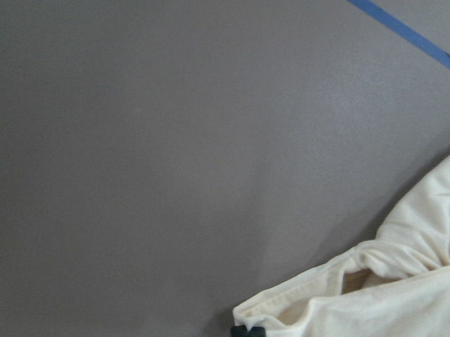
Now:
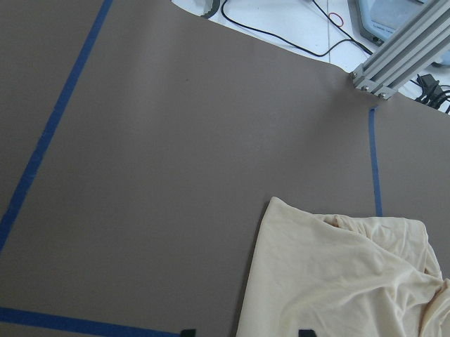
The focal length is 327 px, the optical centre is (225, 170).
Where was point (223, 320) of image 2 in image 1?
out of view
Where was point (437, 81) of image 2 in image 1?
out of view
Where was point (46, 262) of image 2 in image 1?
out of view
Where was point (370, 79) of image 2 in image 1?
out of view
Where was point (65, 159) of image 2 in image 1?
out of view
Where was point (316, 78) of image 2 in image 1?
out of view
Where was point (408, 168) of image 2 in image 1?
out of view
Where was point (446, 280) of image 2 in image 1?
out of view
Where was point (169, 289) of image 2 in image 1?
out of view
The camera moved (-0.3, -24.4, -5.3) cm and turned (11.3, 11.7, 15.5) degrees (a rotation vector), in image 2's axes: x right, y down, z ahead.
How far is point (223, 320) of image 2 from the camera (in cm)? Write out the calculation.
Match in image 1: out of view, so can't triangulate
Depth ≈ 30.4 cm
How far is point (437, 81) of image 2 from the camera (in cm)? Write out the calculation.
Match in image 1: out of view, so can't triangulate
Depth ≈ 62.8 cm
